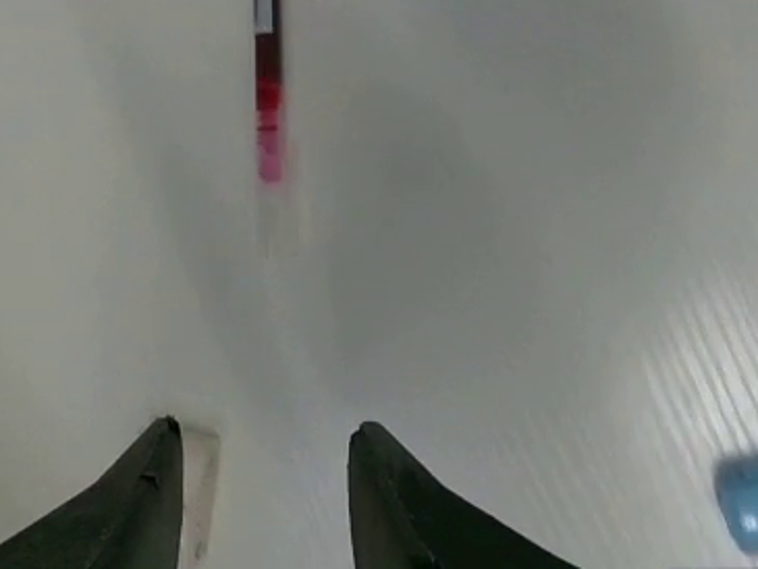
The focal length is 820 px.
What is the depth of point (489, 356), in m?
0.286
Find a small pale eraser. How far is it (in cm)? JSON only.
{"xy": [198, 439], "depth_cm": 33.2}
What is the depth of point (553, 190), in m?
0.269
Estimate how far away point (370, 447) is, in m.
0.135
